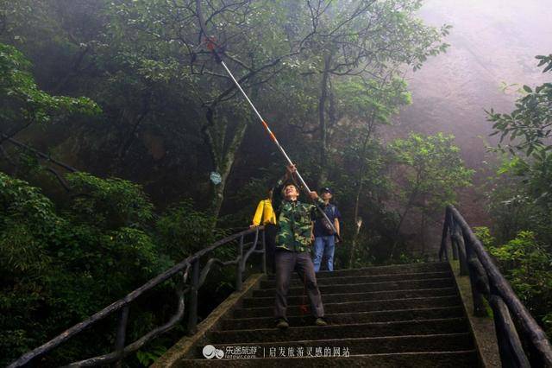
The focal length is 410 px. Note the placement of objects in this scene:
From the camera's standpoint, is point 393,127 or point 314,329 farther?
point 393,127

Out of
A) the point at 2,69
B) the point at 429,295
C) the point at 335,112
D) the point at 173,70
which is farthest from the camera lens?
the point at 335,112

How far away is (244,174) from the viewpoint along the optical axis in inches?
541

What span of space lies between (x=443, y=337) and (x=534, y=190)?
297cm

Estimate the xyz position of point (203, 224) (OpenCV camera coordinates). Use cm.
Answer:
(-138, 76, 770)

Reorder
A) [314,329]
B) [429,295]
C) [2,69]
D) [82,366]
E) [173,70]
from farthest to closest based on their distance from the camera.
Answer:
[173,70], [2,69], [429,295], [314,329], [82,366]

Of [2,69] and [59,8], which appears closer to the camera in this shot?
[2,69]

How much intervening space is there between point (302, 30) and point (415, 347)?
990cm

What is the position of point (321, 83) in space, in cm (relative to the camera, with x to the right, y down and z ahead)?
(139, -309, 1253)

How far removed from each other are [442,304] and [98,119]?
11.5 m

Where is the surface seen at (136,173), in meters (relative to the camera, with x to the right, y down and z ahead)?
(-4.59, -0.36, 13.44)

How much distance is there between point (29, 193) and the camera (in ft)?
20.6

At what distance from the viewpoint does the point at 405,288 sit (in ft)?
19.2

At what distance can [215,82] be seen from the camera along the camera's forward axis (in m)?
11.7

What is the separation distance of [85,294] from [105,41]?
371 inches

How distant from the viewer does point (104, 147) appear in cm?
1331

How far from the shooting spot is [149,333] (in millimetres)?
3805

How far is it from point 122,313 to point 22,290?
2.60m

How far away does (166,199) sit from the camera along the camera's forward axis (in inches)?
519

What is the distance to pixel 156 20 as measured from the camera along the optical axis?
343 inches

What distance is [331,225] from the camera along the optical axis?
663cm

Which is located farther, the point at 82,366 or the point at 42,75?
the point at 42,75

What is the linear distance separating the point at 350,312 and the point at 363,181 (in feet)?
22.9
